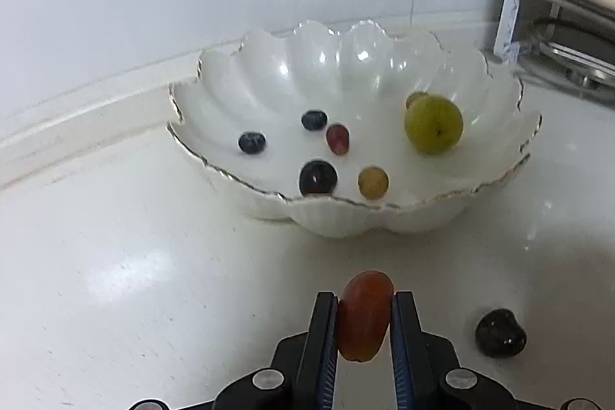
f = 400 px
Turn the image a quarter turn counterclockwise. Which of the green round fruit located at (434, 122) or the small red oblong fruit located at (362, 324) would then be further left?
the green round fruit
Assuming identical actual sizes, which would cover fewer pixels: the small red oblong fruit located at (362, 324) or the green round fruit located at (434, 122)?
the green round fruit
